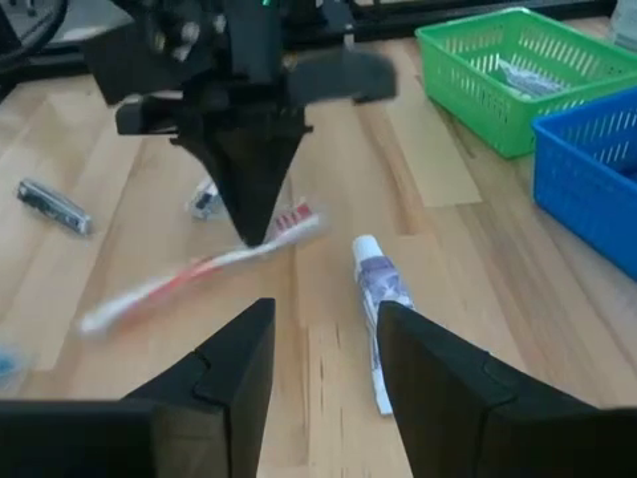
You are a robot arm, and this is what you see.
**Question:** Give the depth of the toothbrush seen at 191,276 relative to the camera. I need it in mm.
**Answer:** 271 millimeters

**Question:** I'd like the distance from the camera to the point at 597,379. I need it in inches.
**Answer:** 8.3 inches

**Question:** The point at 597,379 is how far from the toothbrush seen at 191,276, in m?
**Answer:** 0.226 meters

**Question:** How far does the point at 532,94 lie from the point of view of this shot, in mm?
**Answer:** 374 millimeters

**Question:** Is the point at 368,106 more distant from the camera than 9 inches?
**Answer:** Yes

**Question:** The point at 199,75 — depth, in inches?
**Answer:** 8.7 inches

